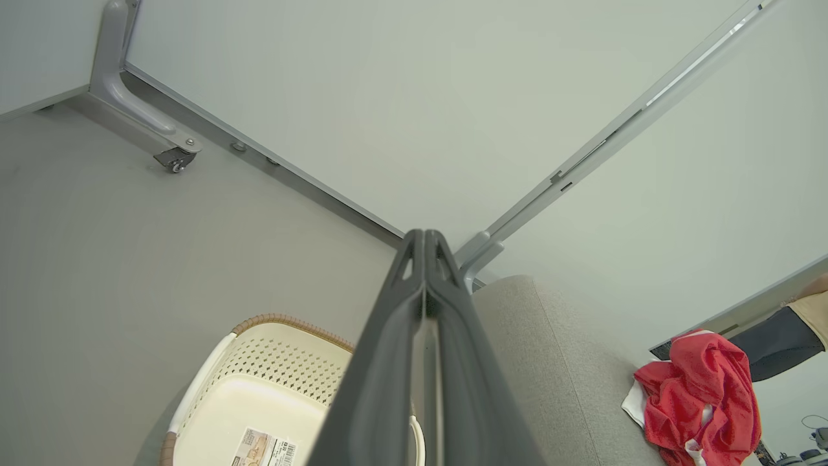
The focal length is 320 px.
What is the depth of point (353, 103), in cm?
71.5
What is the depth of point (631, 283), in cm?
108.6
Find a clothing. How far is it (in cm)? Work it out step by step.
Position in the image: (702, 404)
Edges: (644, 414), (753, 391)
Apparent size = √((753 - 644)² + (414 - 391)²) = 111 px
Physical size ≈ 17.0 cm
Distance = focal length · physical size / apparent size = 320 · 17.0 / 111 = 49.0 cm
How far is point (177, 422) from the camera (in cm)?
28.8
